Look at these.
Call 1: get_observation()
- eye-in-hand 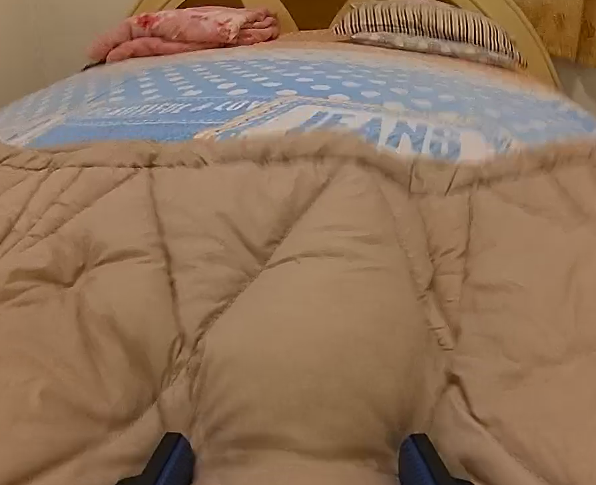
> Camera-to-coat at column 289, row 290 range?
about 4.8 inches
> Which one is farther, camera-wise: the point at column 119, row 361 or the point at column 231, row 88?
the point at column 231, row 88
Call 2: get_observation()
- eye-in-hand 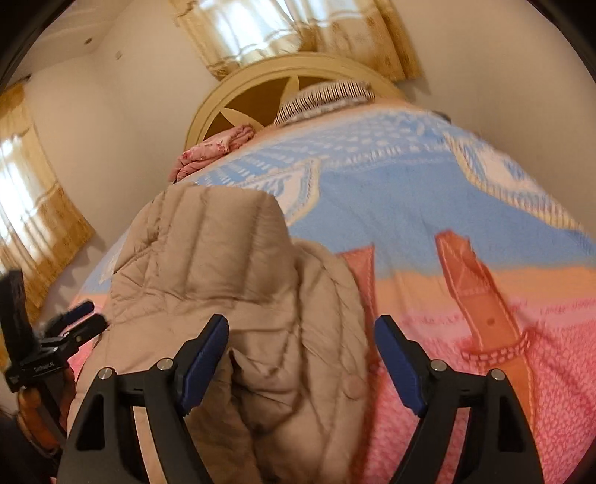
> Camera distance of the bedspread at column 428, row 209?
about 9.8 inches
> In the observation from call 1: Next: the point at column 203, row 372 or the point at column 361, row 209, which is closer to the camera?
the point at column 203, row 372
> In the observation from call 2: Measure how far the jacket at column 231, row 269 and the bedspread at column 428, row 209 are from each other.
about 9.4 inches
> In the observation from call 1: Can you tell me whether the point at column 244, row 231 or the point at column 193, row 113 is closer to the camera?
the point at column 244, row 231
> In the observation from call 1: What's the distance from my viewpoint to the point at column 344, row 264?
about 5.0 inches
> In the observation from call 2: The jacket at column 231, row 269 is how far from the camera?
about 6.0 inches
